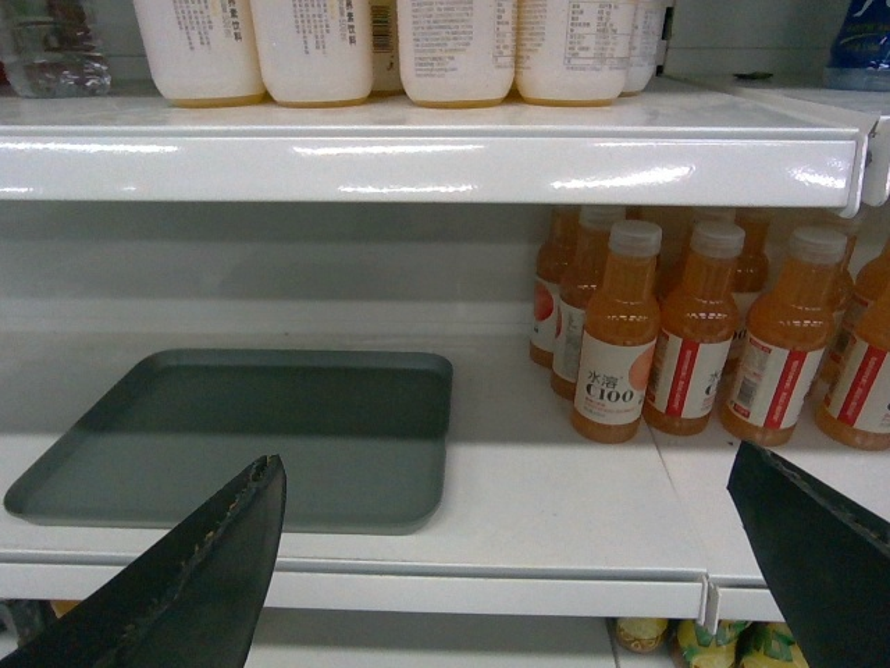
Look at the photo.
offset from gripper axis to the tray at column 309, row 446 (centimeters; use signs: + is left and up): (14, -26)
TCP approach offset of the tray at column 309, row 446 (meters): 0.31
